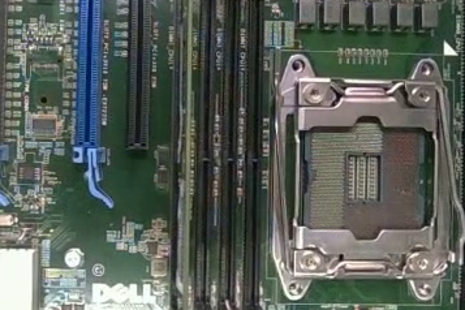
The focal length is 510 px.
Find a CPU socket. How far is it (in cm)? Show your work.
Position in the image: (365, 202)
Edge pixels: (367, 277), (369, 79)
Size in the image = √((369 − 367)² + (277 − 79)²) = 198 px
Physical size ≈ 8.3 cm
Distance = focal length × physical size / size in the image = 510 × 8.3 / 198 = 21.4 cm
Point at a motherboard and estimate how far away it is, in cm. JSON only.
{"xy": [237, 72], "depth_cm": 21.7}
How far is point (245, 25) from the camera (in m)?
0.217
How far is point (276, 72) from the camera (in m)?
0.213
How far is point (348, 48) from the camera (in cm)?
21.9
